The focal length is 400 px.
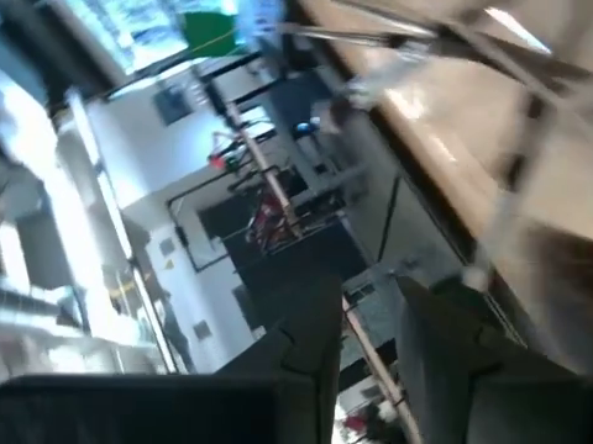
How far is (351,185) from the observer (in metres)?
4.069

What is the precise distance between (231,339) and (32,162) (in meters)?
2.488

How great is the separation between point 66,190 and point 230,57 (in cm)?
229.4

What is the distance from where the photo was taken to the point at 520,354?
6.1 cm

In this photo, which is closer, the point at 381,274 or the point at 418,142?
the point at 418,142

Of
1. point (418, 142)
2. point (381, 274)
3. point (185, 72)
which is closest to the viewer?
point (418, 142)

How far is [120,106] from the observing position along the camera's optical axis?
4.537m

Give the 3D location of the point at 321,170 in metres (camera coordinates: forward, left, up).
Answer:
(4.012, -0.261, 0.511)

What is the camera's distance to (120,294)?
160.92 inches

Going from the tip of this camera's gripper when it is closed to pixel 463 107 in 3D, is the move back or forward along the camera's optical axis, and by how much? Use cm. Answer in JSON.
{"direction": "forward", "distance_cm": 19.7}

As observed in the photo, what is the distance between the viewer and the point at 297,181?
388.9cm

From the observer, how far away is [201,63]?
14.961 ft

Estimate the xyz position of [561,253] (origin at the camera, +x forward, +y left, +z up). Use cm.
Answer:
(27.5, -19.4, -2.3)

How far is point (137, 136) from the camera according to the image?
14.542 ft

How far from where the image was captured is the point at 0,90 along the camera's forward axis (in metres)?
4.028

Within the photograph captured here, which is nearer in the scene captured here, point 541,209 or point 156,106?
point 541,209

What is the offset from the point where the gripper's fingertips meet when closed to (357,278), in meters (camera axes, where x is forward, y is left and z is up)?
(3.428, -0.530, -0.481)

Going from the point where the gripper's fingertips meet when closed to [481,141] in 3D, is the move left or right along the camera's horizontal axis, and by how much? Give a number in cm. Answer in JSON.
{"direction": "right", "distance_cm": 12.6}

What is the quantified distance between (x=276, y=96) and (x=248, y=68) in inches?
34.24

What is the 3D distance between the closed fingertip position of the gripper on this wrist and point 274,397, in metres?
0.076

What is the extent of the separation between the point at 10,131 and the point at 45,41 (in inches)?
37.62

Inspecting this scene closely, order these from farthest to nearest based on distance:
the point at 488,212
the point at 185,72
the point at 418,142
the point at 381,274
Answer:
the point at 185,72, the point at 381,274, the point at 418,142, the point at 488,212

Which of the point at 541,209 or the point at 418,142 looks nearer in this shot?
the point at 541,209

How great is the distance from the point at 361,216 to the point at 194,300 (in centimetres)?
190.0

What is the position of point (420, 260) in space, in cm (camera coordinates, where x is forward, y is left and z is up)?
(346.9, -110.4, -34.6)

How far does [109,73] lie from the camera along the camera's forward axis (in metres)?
4.588

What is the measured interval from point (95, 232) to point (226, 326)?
65.84 inches
